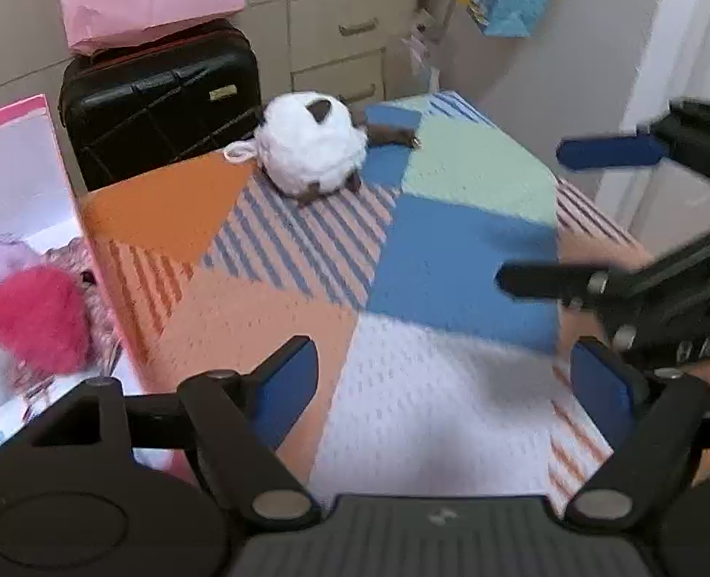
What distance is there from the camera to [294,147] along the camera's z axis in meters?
0.370

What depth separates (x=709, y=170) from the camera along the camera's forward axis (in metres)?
0.206

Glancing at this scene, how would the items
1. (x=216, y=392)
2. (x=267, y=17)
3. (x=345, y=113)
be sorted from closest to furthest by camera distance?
(x=216, y=392), (x=345, y=113), (x=267, y=17)

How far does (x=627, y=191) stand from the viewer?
94.7cm

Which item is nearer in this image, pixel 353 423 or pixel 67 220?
pixel 353 423

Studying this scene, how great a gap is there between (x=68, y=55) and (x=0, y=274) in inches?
32.44

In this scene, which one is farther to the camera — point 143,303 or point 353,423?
point 143,303

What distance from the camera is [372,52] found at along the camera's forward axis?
1.254m

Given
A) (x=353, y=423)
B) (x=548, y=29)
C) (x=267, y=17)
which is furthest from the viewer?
(x=267, y=17)

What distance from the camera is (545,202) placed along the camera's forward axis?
415 mm

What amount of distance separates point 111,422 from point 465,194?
0.370 m

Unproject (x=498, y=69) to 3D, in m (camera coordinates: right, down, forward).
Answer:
(0.295, -0.457, 1.052)

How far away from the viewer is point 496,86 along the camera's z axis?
108.2 centimetres

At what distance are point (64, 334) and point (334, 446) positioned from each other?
15.6 cm

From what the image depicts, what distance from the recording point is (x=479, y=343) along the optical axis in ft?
1.079

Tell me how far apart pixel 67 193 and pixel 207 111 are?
0.557 meters

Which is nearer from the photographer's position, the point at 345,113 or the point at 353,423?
the point at 353,423

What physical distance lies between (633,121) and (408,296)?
69.1 centimetres

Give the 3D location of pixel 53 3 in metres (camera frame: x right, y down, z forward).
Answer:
(-0.575, -0.485, 0.789)

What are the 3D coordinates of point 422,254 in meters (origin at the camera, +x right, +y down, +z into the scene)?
(0.047, -0.024, 0.378)

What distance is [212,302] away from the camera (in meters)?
0.350

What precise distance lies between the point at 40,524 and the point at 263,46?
1186mm

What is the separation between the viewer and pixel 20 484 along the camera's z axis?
6.3 cm
